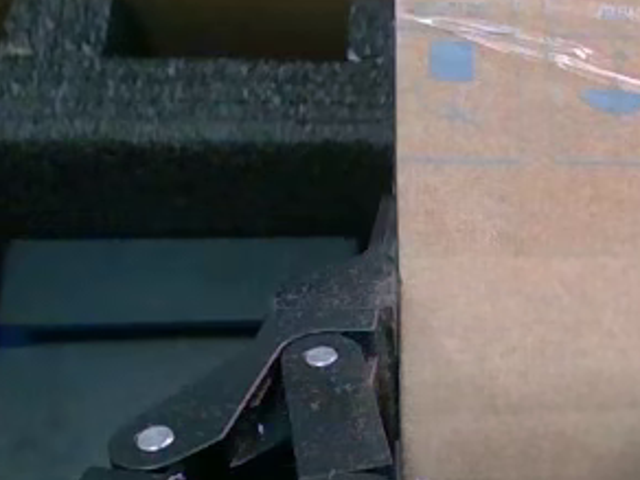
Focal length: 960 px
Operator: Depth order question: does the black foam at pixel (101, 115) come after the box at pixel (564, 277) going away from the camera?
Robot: yes
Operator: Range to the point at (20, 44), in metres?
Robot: 0.423 metres
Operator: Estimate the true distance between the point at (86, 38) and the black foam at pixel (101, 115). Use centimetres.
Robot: 4.2 centimetres
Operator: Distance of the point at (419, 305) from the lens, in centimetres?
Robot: 13.8 centimetres
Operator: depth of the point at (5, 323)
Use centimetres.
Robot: 46.2 centimetres
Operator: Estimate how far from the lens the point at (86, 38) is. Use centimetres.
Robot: 42.8 centimetres
